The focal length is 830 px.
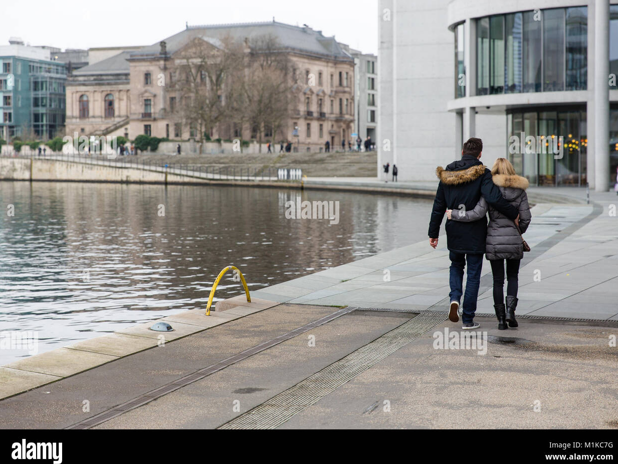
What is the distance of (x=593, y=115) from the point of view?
1669 inches

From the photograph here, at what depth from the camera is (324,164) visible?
74.6 metres

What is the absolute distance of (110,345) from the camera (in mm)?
9177

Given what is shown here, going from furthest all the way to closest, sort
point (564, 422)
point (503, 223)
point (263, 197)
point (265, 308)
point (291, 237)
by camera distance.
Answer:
point (263, 197), point (291, 237), point (265, 308), point (503, 223), point (564, 422)

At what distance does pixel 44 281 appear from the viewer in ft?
56.0

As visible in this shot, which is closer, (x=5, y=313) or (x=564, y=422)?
(x=564, y=422)

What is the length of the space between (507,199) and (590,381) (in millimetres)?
2914

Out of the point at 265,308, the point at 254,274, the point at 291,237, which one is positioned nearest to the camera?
the point at 265,308

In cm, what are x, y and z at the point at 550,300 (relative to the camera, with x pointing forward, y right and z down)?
(1187, 346, 98)

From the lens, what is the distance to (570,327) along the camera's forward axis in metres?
9.91

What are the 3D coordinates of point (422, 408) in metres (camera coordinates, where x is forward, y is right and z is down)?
(6.71, 0.92, 1.43)

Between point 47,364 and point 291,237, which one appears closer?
point 47,364

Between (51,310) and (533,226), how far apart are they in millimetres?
14533

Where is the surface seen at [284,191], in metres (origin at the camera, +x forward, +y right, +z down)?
(55.30, -1.61, -2.71)

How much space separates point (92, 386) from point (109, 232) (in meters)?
20.8

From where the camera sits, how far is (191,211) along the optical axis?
36648 mm

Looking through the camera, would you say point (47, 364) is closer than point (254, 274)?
Yes

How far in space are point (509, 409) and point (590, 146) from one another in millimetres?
39168

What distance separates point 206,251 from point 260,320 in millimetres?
11268

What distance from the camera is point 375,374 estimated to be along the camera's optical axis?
7.86 m

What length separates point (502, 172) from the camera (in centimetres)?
987

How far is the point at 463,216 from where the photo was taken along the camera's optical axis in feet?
31.7

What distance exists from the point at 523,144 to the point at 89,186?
37.7m
